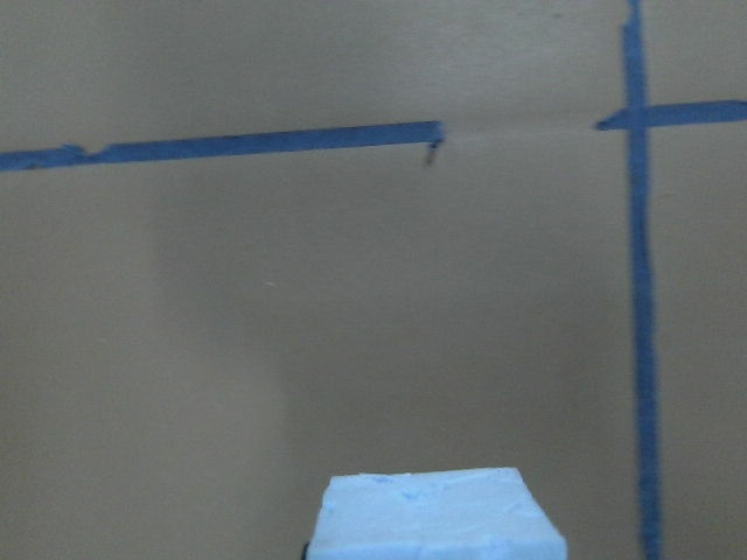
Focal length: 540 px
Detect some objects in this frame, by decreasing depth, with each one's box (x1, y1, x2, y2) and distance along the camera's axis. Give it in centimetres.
- blue tape strip: [0, 121, 445, 172], 26.2 cm
- blue tape strip: [596, 100, 747, 131], 25.3 cm
- blue tape strip: [623, 0, 662, 560], 25.0 cm

